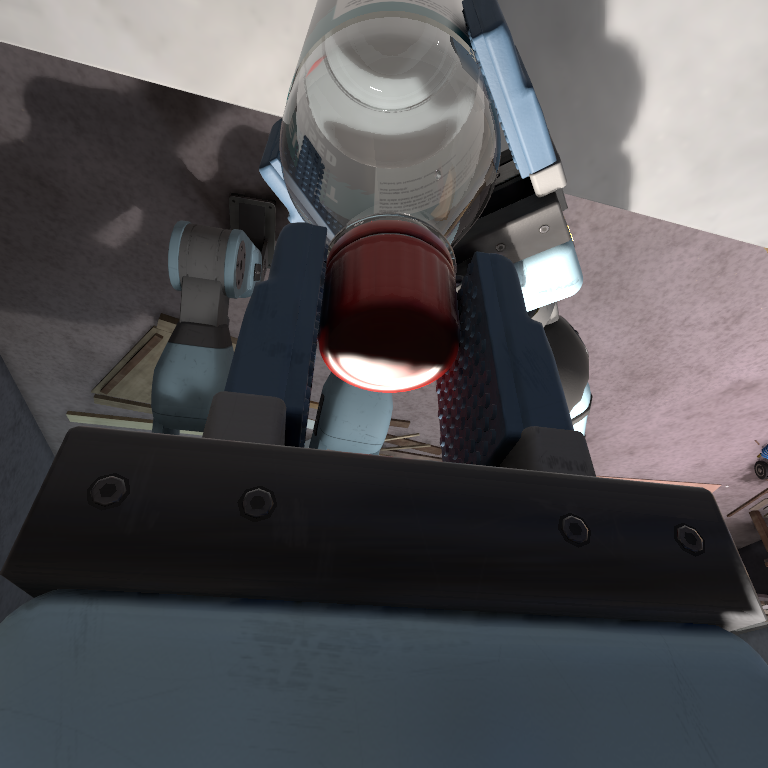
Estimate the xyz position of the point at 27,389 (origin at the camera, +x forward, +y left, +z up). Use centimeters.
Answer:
(203.2, 147.9, -2.3)

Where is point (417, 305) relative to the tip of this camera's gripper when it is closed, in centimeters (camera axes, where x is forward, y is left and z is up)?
(-2.6, -0.6, -0.6)

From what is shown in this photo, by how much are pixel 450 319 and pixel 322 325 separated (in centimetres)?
2.9

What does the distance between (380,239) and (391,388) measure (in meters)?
0.037

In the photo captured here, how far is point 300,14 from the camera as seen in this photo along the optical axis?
26.7 centimetres

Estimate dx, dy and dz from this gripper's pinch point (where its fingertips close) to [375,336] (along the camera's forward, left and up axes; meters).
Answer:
(-0.018, 0.003, -0.012)

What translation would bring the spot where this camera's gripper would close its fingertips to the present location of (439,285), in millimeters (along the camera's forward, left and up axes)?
(-18, -12, -1)

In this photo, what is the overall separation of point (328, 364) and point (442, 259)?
0.123 feet

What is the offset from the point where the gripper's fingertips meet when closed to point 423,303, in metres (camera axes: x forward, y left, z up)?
(-0.025, -0.007, -0.006)

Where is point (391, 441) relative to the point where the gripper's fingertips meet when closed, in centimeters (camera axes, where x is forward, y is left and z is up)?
(219.1, -3.5, -29.5)

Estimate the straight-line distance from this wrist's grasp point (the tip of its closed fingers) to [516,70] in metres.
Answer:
0.091

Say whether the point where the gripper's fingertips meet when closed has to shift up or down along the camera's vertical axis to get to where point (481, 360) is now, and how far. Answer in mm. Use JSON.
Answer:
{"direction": "down", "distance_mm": 18}

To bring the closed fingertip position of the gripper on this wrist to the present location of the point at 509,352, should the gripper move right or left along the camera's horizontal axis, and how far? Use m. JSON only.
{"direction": "right", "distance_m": 0.024}

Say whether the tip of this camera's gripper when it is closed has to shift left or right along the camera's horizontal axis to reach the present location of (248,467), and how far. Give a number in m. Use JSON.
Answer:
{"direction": "left", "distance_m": 0.019}

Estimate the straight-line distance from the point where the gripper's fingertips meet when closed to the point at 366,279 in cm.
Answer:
2.3

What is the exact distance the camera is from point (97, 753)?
0.044 meters

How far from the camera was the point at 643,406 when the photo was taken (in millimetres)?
2101

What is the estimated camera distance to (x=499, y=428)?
89mm

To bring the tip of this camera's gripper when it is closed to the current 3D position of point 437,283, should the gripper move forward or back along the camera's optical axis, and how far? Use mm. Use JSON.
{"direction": "back", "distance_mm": 19}

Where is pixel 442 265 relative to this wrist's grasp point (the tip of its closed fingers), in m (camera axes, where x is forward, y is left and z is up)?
(-0.012, -0.013, 0.005)
